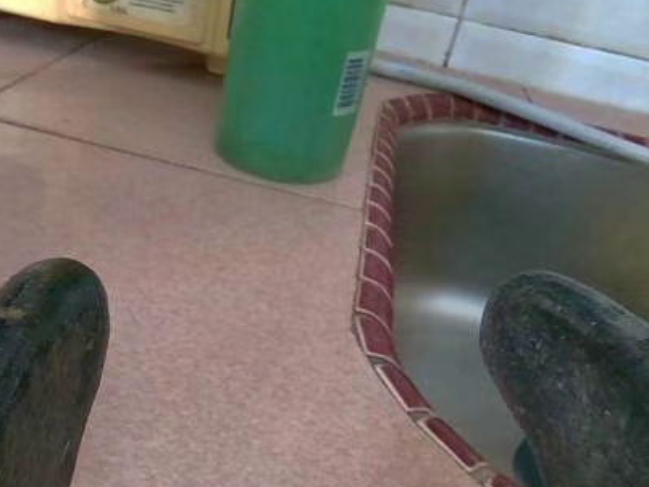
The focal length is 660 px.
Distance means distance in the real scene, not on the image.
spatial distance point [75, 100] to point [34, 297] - 0.25m.
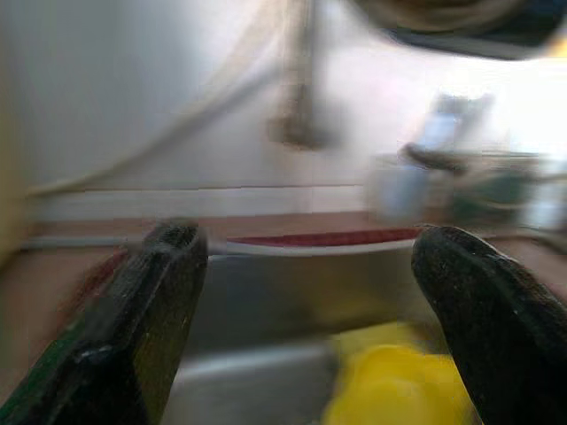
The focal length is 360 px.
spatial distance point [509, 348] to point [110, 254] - 0.36m.
